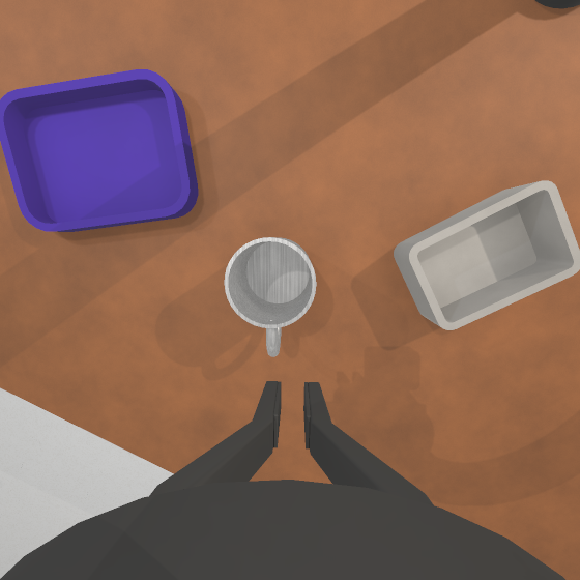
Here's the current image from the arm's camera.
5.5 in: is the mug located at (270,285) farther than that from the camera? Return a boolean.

true

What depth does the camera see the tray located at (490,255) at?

11.1 in

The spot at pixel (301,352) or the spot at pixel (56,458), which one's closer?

the spot at pixel (301,352)

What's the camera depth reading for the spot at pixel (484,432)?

12.6 in

